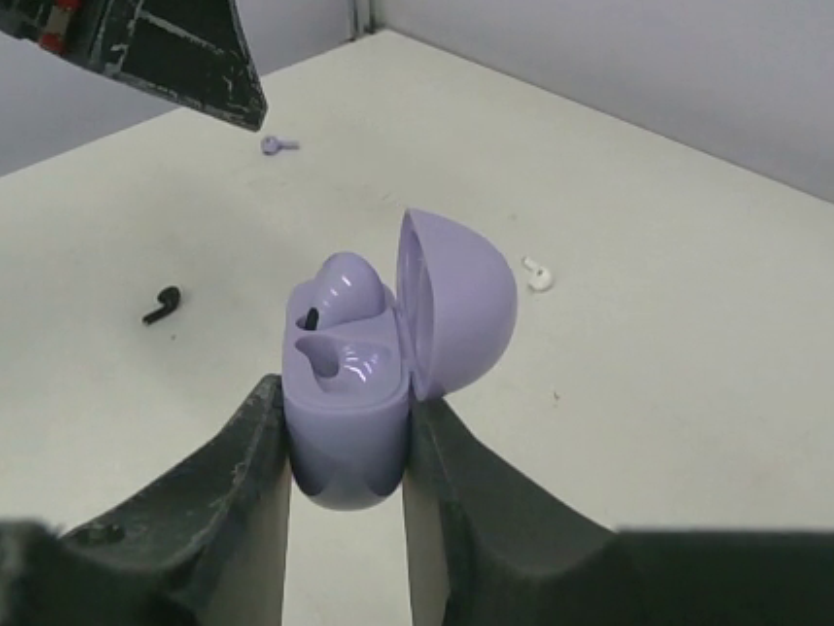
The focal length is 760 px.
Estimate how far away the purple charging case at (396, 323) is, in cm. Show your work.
Physical size ≈ 4.7 cm
Edges: (291, 455), (471, 230)
Apparent size = √((471 - 291)² + (455 - 230)²) = 288 px
Distance from the camera = focal length · physical size / apparent size = 760 · 4.7 / 288 = 12.4 cm
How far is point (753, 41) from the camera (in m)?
0.561
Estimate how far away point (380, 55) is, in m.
0.794
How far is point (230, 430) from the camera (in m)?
0.115
